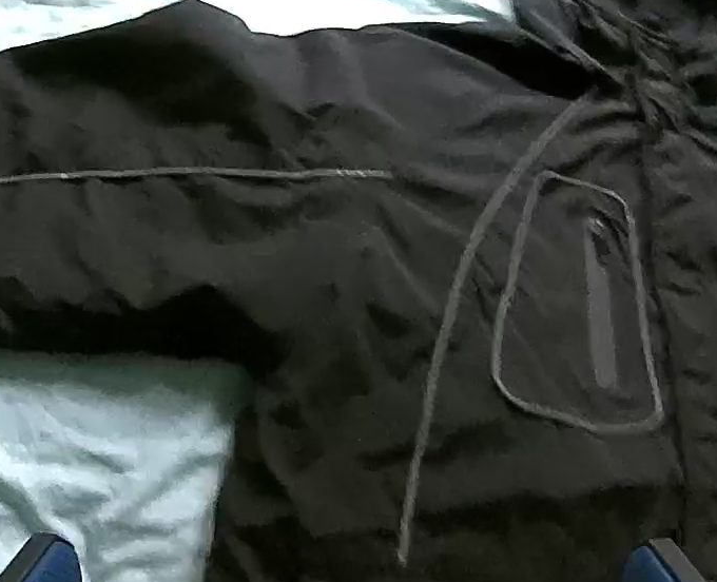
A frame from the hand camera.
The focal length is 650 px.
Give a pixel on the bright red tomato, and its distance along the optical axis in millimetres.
No bright red tomato in view
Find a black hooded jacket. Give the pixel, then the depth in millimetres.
<467, 391>, 319 mm
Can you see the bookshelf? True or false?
False
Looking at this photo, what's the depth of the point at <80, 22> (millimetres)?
399 mm
